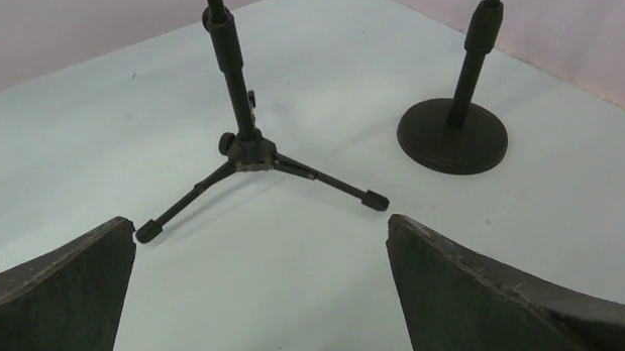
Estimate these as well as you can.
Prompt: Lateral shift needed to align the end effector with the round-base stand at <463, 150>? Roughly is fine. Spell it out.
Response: Right: twenty centimetres.

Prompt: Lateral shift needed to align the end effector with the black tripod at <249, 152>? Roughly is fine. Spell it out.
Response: Left: one centimetre.

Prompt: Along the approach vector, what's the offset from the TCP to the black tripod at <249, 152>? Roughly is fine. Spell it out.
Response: Seventeen centimetres.

